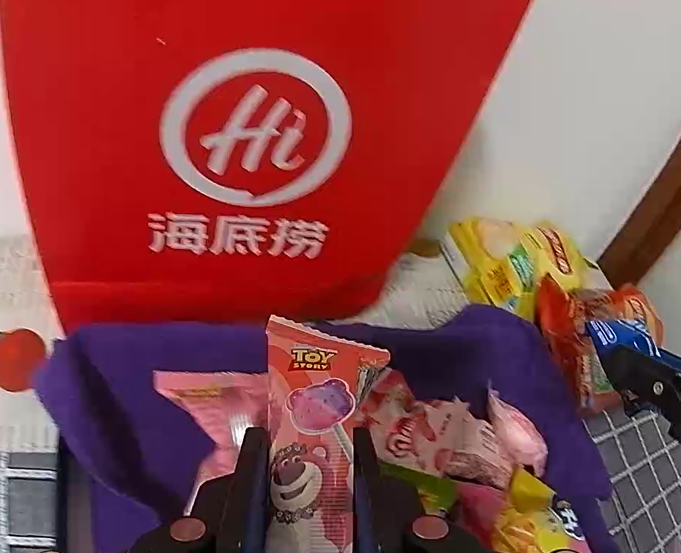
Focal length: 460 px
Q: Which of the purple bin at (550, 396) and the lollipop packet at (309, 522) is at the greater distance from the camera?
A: purple bin
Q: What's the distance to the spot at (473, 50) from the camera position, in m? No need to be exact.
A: 0.19
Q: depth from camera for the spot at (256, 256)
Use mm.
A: 258
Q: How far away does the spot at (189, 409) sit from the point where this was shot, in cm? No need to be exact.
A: 20
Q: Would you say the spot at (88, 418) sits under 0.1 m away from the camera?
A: no
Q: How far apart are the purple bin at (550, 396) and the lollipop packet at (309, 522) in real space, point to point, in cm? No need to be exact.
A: 27
